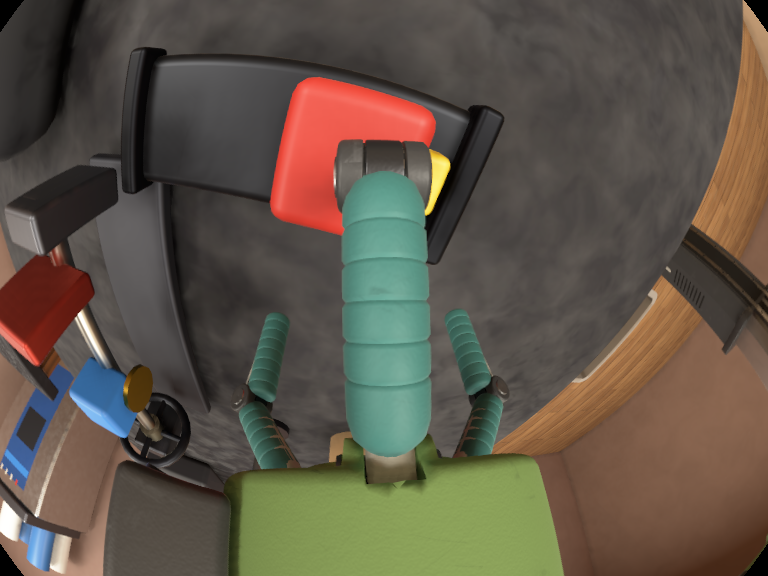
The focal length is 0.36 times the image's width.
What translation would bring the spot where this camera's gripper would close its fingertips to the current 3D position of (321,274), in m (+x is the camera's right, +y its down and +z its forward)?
(-0.040, -0.005, 0.078)

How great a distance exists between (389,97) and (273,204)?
5.9 cm

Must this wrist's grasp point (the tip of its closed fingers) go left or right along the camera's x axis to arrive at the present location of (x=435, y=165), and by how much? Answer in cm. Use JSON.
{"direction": "right", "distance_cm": 2.8}

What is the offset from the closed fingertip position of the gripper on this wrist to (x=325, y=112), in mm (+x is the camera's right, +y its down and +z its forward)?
(-12, -54, -51)

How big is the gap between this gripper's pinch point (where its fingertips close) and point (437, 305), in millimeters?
115

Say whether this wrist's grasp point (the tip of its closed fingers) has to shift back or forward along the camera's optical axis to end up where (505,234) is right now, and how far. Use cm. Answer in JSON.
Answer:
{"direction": "forward", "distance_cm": 6.2}

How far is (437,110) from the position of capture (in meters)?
0.111

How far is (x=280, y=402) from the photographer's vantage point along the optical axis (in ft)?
1.053

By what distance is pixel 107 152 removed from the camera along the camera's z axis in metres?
0.127

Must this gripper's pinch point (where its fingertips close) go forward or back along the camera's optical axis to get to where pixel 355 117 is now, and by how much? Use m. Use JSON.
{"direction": "back", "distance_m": 0.049}

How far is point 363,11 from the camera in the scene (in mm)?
102

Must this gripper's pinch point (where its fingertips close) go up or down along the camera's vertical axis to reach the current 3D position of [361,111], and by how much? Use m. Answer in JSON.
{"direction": "up", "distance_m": 0.054}

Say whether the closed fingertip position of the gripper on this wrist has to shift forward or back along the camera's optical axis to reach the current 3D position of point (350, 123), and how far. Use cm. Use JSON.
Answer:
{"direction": "back", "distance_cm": 4.8}

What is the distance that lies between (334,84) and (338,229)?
56mm

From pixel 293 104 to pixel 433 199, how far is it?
6.7cm

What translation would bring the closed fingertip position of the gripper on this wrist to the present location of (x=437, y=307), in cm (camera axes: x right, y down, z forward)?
(5.3, 2.2, 10.1)

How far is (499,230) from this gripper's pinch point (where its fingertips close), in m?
0.117

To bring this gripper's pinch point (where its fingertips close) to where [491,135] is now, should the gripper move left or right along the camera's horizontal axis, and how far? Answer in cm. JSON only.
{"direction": "right", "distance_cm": 5.7}

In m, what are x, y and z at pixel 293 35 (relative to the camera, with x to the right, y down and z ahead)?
(-0.053, -0.147, 0.108)

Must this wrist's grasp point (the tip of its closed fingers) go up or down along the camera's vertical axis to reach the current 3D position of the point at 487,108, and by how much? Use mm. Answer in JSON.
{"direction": "up", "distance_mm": 76}
